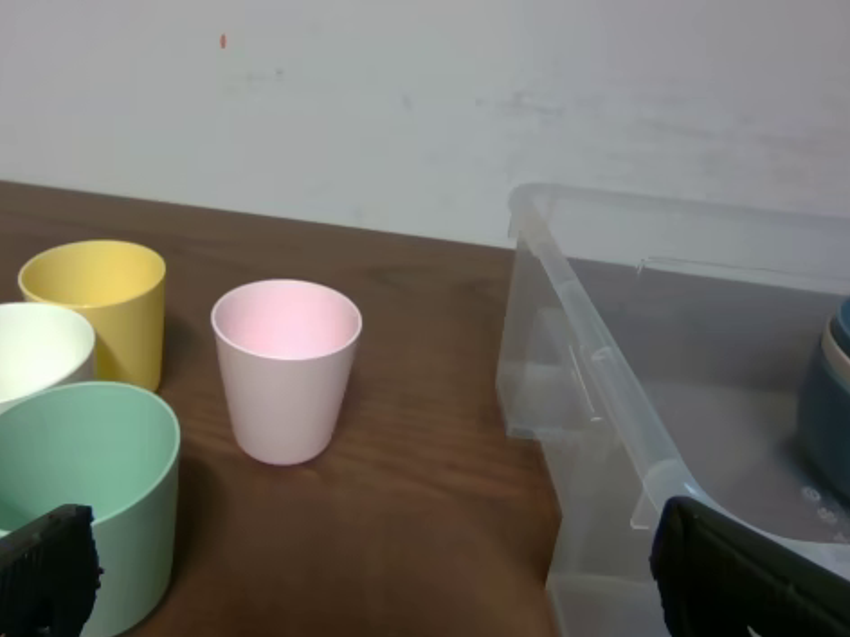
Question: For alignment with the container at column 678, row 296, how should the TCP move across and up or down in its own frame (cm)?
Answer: 20.9 centimeters right, 8.1 centimeters down

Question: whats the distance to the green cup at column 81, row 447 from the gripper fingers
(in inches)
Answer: 7.9 inches

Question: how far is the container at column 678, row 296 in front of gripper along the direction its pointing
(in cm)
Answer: 28.7 centimeters

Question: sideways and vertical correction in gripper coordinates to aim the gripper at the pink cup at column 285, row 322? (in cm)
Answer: 4.6 centimeters left, 7.7 centimeters down

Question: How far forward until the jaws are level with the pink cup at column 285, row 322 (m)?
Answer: 0.237 meters

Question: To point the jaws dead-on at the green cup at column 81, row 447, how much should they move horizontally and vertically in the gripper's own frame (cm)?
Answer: 12.3 centimeters left, 8.8 centimeters down

